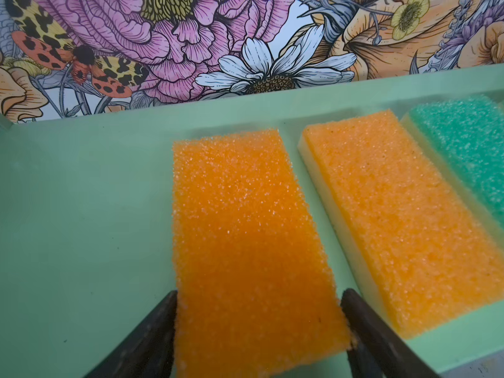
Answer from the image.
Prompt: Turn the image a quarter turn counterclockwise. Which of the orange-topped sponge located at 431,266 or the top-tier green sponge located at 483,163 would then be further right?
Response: the orange-topped sponge

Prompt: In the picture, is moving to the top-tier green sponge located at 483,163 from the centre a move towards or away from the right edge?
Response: towards

